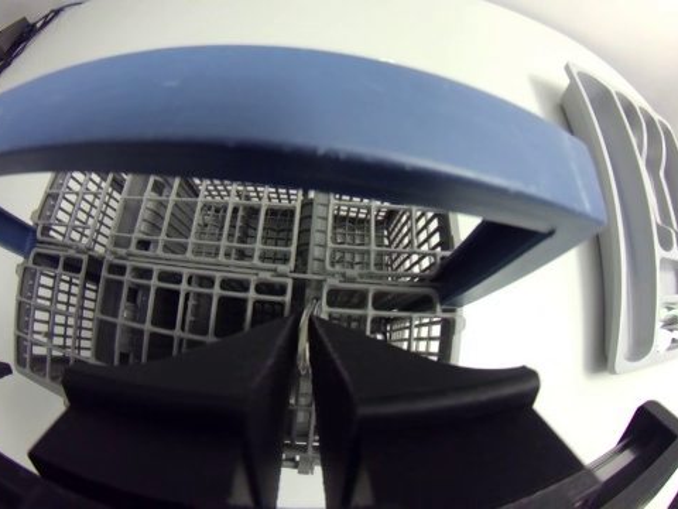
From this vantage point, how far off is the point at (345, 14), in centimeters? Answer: about 34.0 centimeters
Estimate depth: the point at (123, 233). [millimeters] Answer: about 124 millimeters
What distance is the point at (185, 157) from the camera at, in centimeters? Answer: about 3.1 centimeters
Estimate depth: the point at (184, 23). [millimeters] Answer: about 331 millimeters
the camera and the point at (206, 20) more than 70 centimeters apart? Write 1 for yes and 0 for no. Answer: 0
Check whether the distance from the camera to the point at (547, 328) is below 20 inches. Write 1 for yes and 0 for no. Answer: 1
